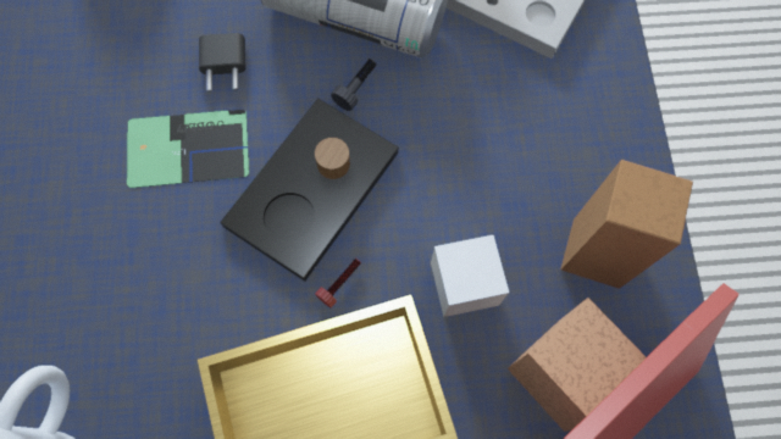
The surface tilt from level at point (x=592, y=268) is 90°.
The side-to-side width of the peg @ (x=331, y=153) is 0.023m.
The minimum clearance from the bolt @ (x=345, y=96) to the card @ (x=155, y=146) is 0.064m.
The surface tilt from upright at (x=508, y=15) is 90°.
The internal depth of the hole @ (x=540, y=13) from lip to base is 0.005m.
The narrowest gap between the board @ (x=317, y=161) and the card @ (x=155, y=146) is 0.009m.
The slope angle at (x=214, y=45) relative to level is 0°.
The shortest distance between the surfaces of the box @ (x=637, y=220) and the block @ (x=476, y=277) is 0.048m.
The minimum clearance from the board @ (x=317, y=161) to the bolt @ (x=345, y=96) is 0.007m.
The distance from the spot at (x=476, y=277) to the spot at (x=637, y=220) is 0.106m.
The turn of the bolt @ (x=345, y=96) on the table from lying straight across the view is 56°.
